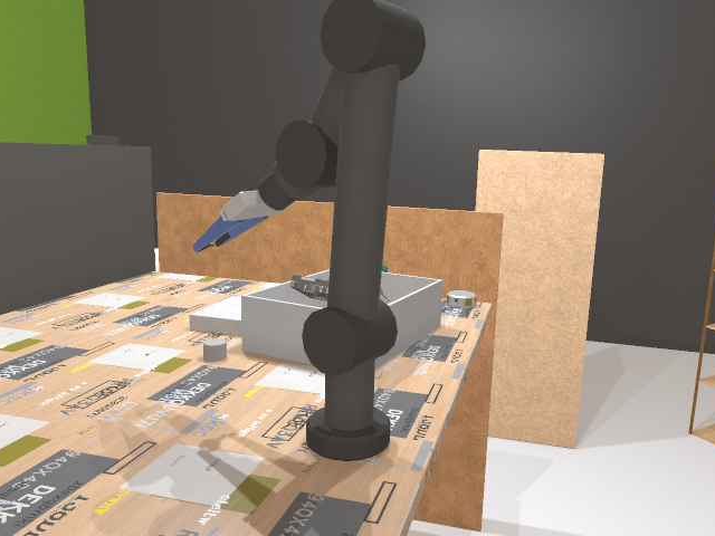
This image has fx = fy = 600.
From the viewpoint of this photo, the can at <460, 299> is 1.67 metres away.
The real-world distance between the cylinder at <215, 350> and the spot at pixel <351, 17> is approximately 0.74 metres.
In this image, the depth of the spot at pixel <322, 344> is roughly 0.83 metres.
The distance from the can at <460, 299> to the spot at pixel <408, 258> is 0.26 metres.
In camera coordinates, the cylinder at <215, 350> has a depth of 1.22 metres.
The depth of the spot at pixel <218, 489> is 0.77 metres.
